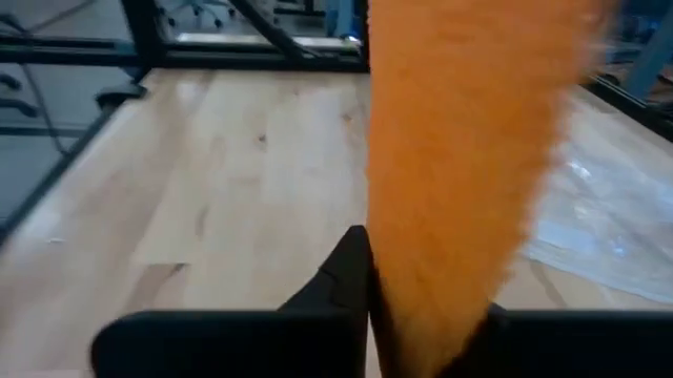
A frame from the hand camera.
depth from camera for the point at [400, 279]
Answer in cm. 7.2 cm.
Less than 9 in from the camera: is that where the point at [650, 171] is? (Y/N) N.
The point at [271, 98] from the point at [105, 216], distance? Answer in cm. 26.5 cm.
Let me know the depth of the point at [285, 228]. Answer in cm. 28.9 cm.
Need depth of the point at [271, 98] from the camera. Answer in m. 0.476 m.
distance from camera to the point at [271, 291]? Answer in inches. 9.5 in.
